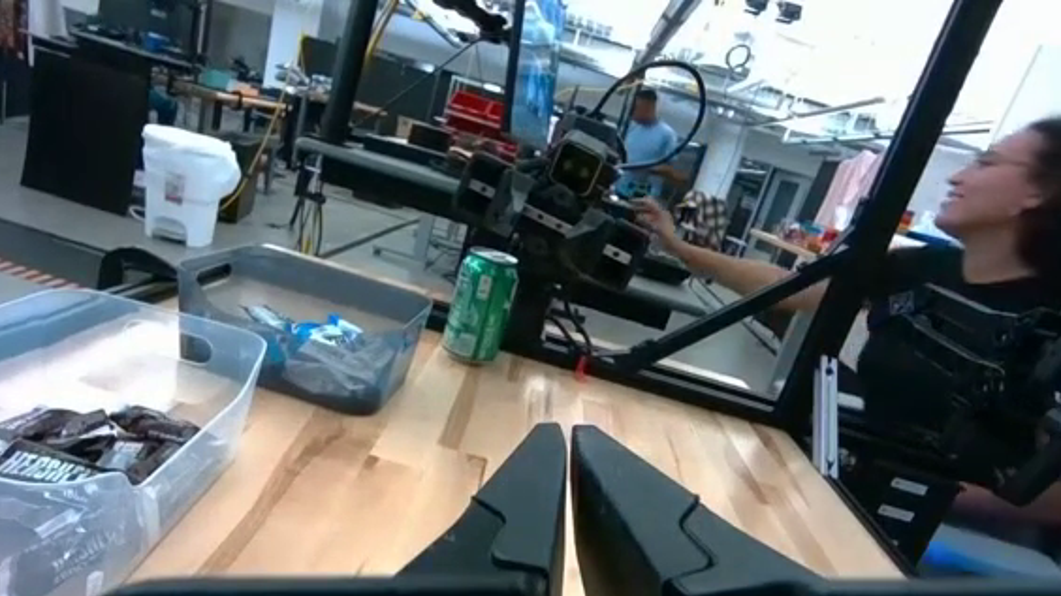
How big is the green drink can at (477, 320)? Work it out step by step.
True size ≈ 12.6 cm
Opposite edges: (467, 362), (494, 250)
Apparent size = √((494 − 467)² + (362 − 250)²) = 115 px
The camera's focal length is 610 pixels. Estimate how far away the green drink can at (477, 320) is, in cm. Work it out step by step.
Depth = focal length × true size / apparent size = 610 × 12.6 / 115 = 66.8 cm
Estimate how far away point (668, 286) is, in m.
1.12
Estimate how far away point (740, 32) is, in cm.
405.1
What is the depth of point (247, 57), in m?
4.36
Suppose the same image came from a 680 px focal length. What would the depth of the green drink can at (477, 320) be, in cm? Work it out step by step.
Depth = focal length × true size / apparent size = 680 × 12.6 / 115 = 74.5 cm
